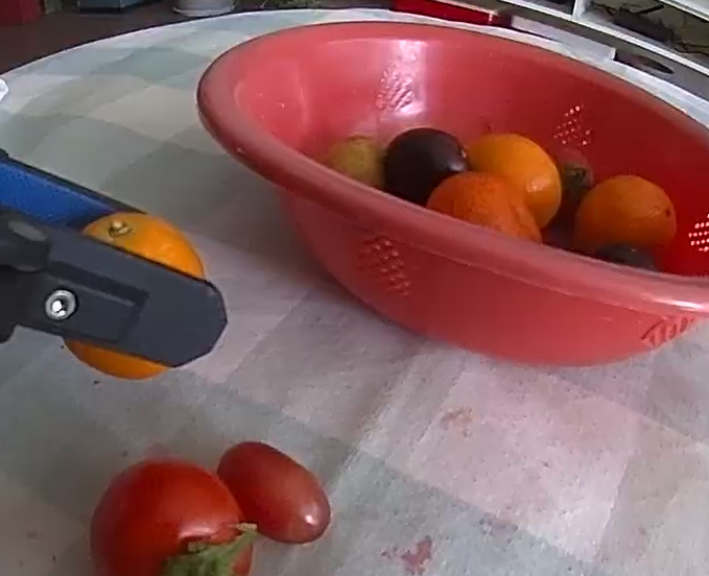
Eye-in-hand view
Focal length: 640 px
In this image, the depth of point (313,435) is roughly 159mm.
Between point (164,58) and point (136,234), the nearer to the camera turns out to be point (136,234).
The distance from the camera to point (467,32) is 274mm.
From the look of it, point (238,522) is 113mm from the camera.
The estimated depth of point (533,236) from the camera is 190mm.
From where the picture was taken, point (214,154) is about 274mm away.
Straight-line distance, point (136,234) to point (238,522): 64mm.
